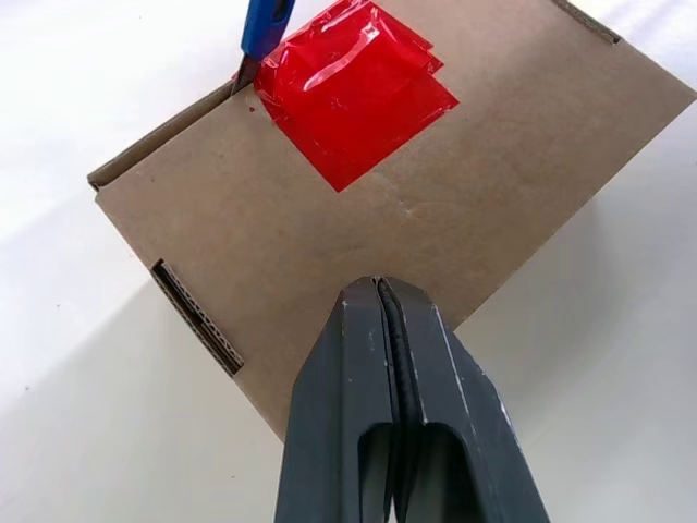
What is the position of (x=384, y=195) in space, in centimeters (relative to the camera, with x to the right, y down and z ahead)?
(1.0, -1.7, 11.1)

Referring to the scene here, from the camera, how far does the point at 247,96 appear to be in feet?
0.397

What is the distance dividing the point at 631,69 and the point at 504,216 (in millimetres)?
60

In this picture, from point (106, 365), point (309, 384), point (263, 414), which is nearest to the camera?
point (309, 384)

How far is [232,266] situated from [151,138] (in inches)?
1.70

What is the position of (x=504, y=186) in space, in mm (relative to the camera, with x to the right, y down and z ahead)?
(41, -20, 110)

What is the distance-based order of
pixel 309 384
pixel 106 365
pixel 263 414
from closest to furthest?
pixel 309 384, pixel 263 414, pixel 106 365

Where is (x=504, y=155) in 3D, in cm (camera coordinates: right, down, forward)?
(4.2, -2.8, 11.3)

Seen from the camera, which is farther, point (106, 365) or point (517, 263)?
point (106, 365)

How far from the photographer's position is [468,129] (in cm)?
11.6

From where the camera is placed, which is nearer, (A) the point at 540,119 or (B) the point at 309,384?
(B) the point at 309,384

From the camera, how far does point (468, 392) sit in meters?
0.061

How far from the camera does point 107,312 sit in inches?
5.85

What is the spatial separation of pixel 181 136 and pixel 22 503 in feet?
0.412

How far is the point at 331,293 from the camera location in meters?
0.104

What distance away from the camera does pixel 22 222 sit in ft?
0.528

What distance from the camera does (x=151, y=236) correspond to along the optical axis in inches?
4.28

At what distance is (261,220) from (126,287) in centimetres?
7.3

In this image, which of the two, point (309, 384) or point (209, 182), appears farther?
point (209, 182)

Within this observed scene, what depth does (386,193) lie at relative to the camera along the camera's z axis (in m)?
0.111

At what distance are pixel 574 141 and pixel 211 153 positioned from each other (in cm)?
9.8

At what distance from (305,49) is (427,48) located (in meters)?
0.036

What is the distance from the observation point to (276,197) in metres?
0.112
